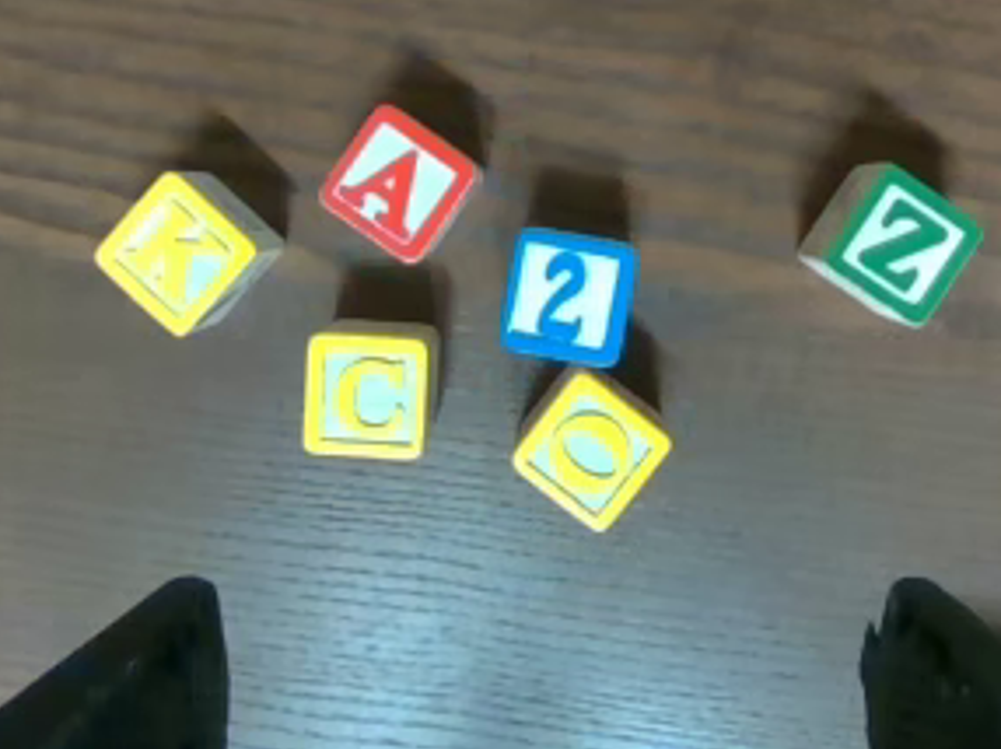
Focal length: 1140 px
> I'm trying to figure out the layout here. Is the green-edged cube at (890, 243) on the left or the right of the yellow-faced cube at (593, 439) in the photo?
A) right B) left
A
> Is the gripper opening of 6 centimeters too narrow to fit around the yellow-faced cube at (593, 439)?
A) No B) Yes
A
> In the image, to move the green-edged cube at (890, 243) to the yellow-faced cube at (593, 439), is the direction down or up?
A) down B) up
A
